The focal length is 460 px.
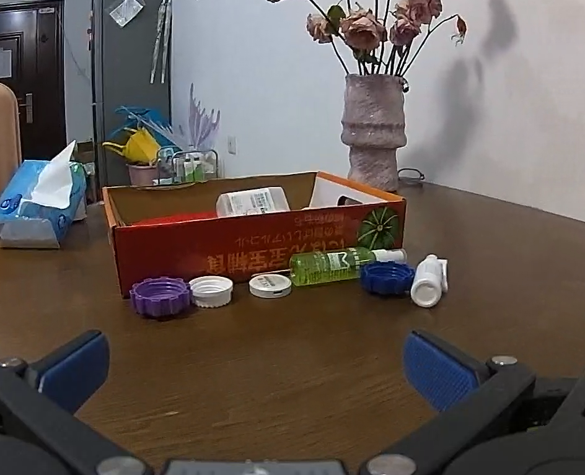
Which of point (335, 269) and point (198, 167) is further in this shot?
point (198, 167)

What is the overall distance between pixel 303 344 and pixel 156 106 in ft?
10.227

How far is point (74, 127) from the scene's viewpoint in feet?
14.382

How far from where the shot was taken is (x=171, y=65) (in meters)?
3.047

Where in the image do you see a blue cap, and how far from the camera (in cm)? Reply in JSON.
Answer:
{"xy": [386, 278], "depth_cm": 43.5}

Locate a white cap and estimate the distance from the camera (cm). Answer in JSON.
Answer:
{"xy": [212, 290], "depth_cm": 41.0}

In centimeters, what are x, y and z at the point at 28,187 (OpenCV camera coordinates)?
(-35.8, -6.5, 55.4)

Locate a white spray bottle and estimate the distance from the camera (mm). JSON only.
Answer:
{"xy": [428, 281], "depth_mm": 405}

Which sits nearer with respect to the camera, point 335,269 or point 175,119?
point 335,269

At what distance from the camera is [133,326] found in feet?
1.210

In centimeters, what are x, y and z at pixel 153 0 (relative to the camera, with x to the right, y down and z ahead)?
(-97.9, -170.5, 290.7)

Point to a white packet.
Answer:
(253, 202)

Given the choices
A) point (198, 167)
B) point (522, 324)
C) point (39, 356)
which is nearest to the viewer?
point (39, 356)

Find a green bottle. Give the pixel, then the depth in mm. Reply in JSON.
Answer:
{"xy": [338, 265], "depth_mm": 460}

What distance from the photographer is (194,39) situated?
257.1 centimetres

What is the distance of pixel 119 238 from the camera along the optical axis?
399 mm

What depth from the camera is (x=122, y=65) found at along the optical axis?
9.641 ft

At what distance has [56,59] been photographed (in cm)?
409.6

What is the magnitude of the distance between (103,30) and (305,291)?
3.091m

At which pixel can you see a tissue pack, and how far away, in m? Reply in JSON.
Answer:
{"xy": [36, 210], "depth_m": 0.518}

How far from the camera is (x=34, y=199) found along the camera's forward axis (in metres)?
0.554

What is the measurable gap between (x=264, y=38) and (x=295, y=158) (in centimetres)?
54.4

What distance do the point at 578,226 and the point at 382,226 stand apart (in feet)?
1.406
